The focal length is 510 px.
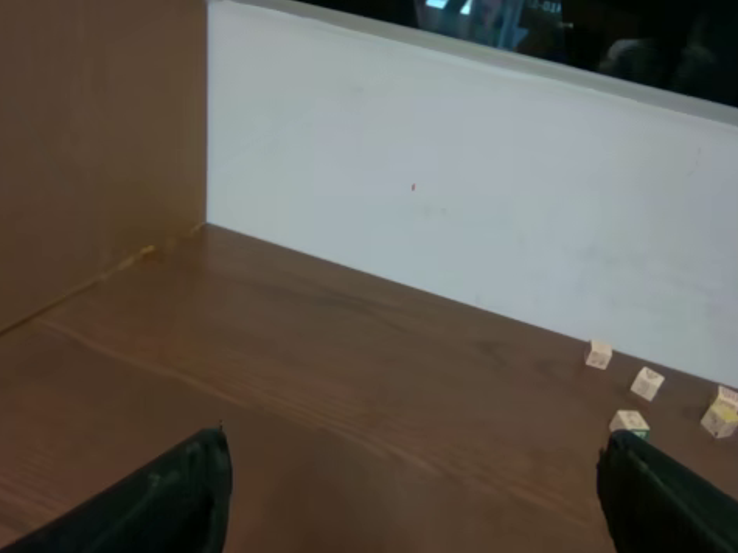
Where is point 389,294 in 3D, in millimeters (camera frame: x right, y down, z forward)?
(35, 29, 812)

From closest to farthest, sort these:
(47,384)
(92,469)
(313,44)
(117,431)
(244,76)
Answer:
(92,469), (117,431), (47,384), (313,44), (244,76)

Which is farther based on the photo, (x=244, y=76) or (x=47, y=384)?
(x=244, y=76)

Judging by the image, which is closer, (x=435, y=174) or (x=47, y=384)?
(x=47, y=384)

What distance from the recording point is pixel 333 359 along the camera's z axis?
2.154 feet

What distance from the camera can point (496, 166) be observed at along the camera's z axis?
2.304 ft

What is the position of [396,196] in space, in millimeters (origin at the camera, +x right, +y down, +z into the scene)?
(45, -123, 775)

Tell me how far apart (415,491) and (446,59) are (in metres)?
0.535

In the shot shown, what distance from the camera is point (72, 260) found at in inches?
26.75

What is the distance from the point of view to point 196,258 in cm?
82.5

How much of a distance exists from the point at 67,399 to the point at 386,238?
0.470 meters

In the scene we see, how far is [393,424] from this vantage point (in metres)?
0.569

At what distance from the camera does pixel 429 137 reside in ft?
2.358

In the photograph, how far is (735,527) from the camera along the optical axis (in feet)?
0.183

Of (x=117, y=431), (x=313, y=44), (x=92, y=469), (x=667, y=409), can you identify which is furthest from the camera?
(x=313, y=44)

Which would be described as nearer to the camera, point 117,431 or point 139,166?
point 117,431

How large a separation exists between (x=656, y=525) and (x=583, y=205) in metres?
0.676

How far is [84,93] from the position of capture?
2.020ft

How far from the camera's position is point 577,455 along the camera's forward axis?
561 mm

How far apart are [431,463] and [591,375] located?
1.011 ft

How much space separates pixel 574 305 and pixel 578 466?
0.275 m

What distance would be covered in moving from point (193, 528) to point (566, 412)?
0.620 metres

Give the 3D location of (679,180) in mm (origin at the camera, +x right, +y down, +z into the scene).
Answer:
(410, -126, 625)
